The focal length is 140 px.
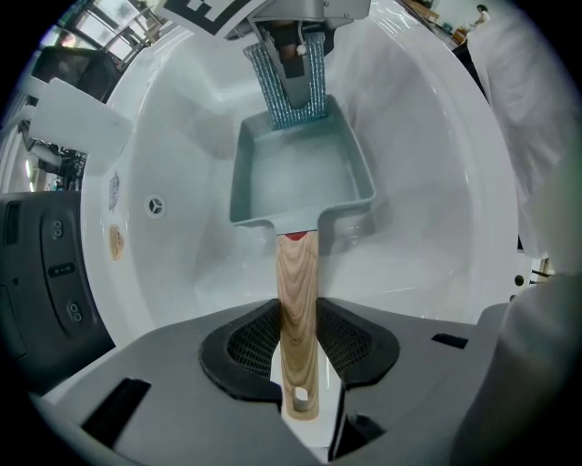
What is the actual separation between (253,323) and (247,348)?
17 mm

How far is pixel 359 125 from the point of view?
0.549ft

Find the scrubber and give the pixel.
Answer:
(316,94)

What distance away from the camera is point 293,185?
0.172 meters

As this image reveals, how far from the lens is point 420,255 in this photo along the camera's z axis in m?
0.117

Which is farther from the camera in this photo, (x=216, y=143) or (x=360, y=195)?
(x=216, y=143)

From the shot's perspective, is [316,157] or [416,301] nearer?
[416,301]

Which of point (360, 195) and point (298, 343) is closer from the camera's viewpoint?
point (298, 343)

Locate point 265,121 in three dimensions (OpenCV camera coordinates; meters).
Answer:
(-0.050, -0.189, 0.195)

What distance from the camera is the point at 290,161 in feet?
0.602

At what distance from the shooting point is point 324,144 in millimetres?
177

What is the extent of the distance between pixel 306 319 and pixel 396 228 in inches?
5.16

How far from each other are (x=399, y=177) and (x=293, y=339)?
0.211m

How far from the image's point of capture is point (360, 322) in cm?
6.6

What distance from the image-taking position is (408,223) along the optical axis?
128 mm

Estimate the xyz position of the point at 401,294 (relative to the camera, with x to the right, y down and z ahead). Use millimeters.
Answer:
(112, 65, 116)

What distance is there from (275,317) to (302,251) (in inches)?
2.33

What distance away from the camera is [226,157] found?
8.21 inches
